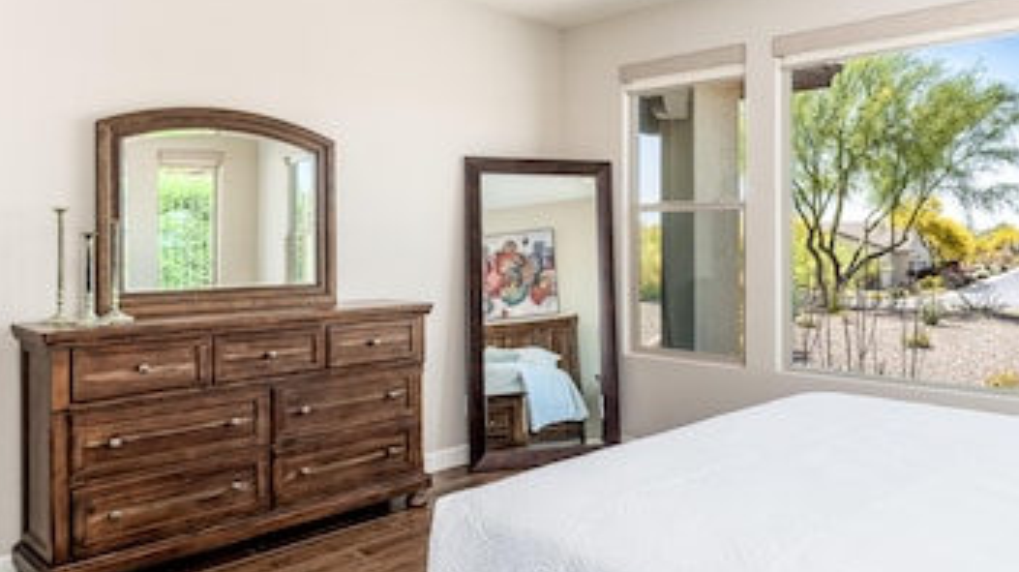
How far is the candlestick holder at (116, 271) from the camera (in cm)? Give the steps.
Edges: (111, 221), (119, 322)
Real size ≈ 39.8 cm
Apparent size = √((119 − 111)² + (322 − 221)²) = 101 px
Focal length ≈ 840 px
Distance = focal length × real size / apparent size = 840 × 39.8 / 101 = 331.0 cm
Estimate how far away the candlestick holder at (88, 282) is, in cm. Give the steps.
Edges: (88, 230), (88, 324)
Real size ≈ 36.0 cm
Apparent size = 324 − 230 = 94 px
Distance = focal length × real size / apparent size = 840 × 36.0 / 94 = 321.7 cm
